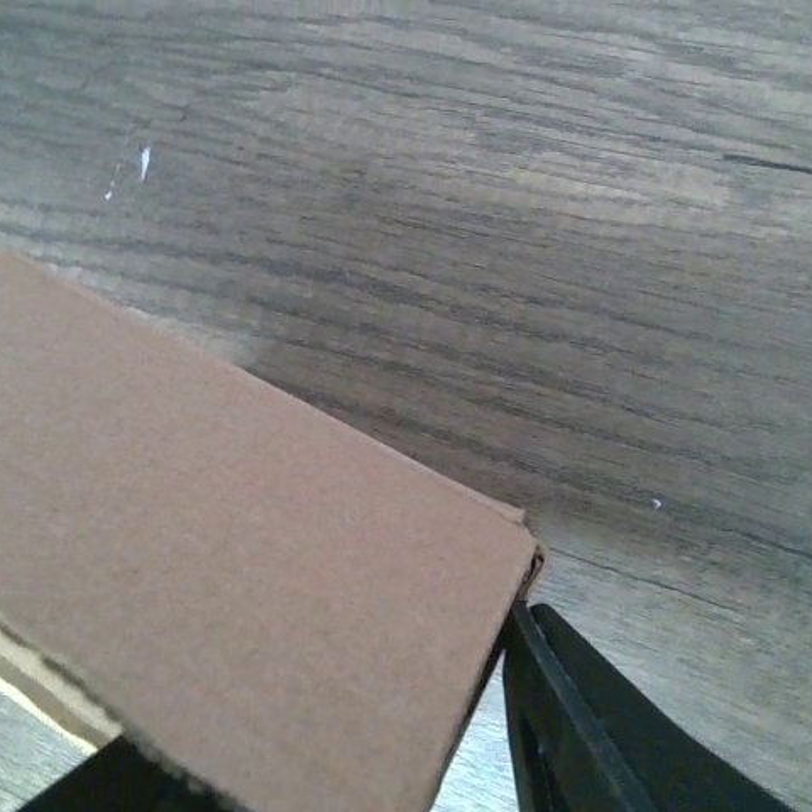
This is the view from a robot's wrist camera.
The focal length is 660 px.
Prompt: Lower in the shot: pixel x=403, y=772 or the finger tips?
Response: pixel x=403, y=772

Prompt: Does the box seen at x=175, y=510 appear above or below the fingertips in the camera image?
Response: above

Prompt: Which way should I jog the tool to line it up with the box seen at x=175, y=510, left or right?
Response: left

